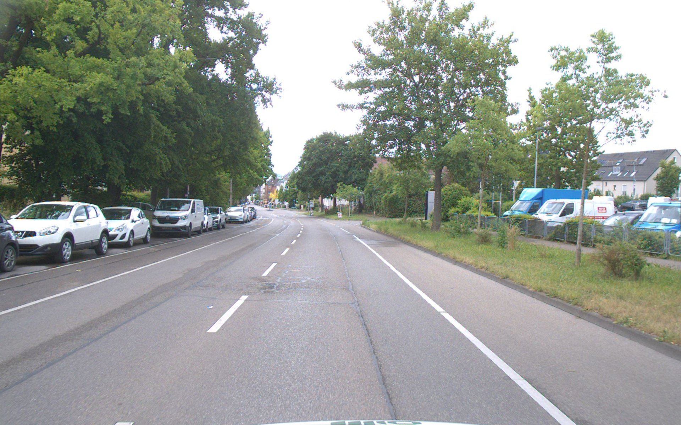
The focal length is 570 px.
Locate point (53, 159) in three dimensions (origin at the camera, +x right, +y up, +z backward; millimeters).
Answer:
(-13794, 2228, -27010)

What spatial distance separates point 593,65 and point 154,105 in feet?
69.5

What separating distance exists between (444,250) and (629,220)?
26.4 feet

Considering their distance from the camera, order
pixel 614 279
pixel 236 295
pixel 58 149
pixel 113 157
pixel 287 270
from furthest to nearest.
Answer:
1. pixel 113 157
2. pixel 58 149
3. pixel 287 270
4. pixel 614 279
5. pixel 236 295

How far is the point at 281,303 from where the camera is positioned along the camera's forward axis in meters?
9.34

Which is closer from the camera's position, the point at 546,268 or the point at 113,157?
the point at 546,268

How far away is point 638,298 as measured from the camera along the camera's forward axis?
8.93m

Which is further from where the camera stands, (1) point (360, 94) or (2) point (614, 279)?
(1) point (360, 94)

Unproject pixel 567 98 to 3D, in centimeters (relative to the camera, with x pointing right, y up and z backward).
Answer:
(527, 251, -1364)

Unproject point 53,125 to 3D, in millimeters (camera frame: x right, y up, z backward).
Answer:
(-12692, 3462, -24850)

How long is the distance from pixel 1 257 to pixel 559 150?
42.0 meters

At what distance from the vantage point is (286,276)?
13.3m

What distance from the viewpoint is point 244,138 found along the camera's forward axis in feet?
142

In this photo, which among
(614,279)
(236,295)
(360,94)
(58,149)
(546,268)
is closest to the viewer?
(236,295)

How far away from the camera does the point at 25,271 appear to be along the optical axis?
534 inches

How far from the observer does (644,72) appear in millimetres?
13226

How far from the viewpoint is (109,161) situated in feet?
89.7

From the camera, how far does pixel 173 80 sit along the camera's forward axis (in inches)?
902

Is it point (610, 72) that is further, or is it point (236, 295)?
point (610, 72)

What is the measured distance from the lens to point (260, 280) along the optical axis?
40.6ft

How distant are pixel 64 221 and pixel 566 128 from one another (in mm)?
13296

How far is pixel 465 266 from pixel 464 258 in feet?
2.30

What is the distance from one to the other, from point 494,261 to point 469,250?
3.52 m
